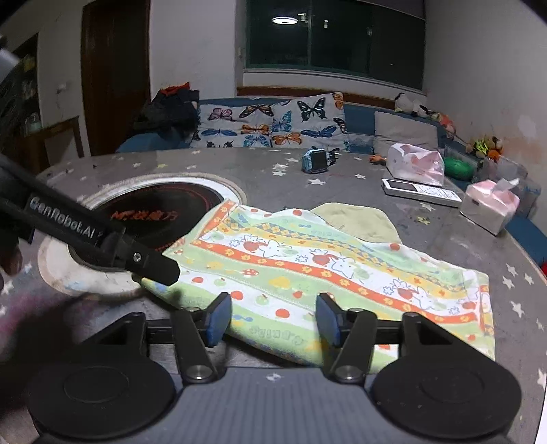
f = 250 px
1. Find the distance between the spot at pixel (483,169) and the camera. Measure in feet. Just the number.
4.1
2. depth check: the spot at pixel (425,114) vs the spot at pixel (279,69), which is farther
spot at pixel (279,69)
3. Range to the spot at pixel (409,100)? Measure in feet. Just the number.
5.8
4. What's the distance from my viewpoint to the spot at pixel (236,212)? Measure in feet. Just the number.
0.9
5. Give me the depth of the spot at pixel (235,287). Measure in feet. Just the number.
0.6
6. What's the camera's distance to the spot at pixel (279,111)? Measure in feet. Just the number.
5.8
